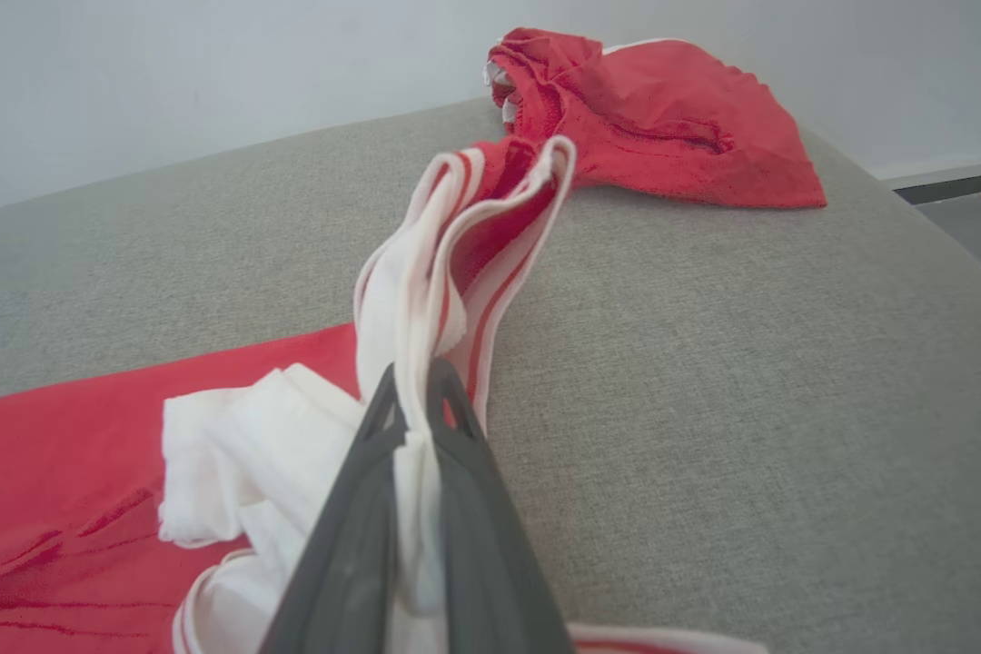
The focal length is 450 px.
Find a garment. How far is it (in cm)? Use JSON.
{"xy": [684, 133], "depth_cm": 21.9}
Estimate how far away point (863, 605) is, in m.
0.116
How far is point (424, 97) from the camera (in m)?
0.499
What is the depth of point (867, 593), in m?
0.118
